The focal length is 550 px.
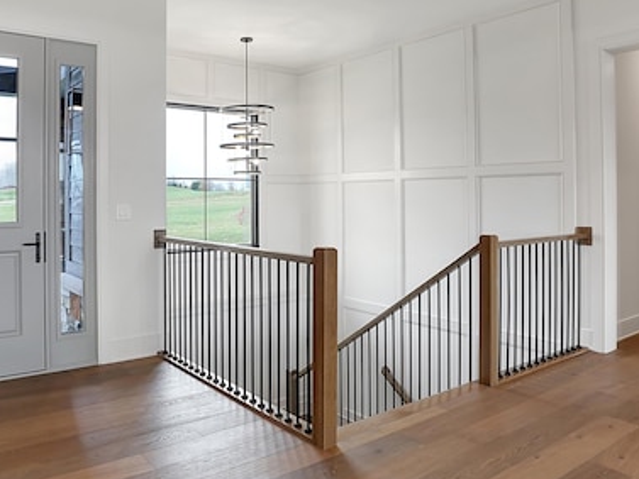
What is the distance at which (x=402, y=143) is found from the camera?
19.6ft

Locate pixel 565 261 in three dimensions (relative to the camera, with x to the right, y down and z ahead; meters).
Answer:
(1.89, 0.15, 4.66)

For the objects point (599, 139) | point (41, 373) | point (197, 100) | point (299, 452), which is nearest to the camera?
point (299, 452)

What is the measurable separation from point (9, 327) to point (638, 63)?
18.7 feet

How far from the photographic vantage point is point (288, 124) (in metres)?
7.01

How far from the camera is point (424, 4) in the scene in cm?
485

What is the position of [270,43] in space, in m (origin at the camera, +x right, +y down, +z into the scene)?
(-0.54, -2.14, 5.79)

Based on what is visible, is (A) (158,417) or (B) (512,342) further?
(B) (512,342)

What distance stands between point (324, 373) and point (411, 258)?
11.1 ft

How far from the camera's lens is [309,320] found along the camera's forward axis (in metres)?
2.89

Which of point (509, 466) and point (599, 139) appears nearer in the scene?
point (509, 466)

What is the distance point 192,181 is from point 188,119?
28.8 inches

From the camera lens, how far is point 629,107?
5205mm

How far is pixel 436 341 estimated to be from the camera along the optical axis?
19.3ft

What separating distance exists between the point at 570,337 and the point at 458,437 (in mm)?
2182

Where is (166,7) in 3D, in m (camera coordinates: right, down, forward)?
(-1.30, -1.98, 4.41)

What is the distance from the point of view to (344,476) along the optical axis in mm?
2521

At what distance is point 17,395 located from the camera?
3.31 metres

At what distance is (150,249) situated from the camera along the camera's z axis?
4125 millimetres

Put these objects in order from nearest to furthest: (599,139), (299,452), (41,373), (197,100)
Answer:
(299,452) < (41,373) < (599,139) < (197,100)

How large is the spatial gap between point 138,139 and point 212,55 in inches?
101

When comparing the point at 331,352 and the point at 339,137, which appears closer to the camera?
the point at 331,352

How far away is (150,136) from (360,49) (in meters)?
3.08
